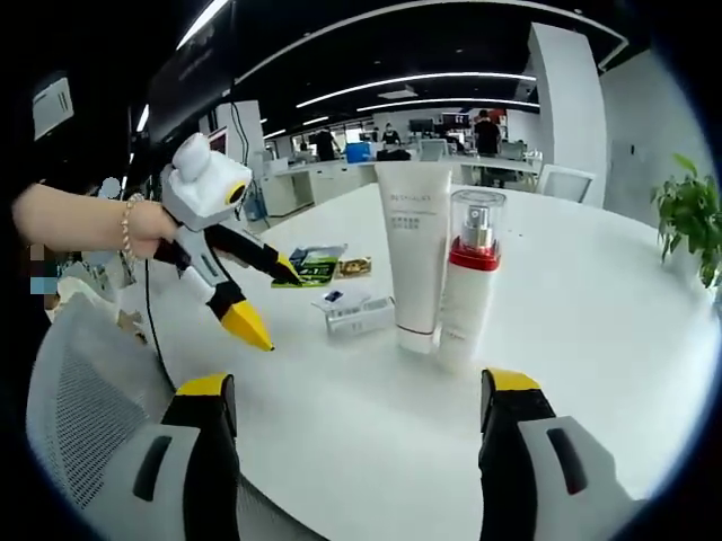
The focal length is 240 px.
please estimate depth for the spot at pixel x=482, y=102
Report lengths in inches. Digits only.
163.4
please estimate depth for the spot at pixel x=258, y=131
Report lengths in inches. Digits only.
158.2
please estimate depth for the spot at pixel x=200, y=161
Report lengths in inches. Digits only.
6.1
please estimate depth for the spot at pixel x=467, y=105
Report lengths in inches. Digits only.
170.8
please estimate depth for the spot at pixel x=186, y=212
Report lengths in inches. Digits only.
6.6
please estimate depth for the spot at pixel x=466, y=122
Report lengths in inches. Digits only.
154.4
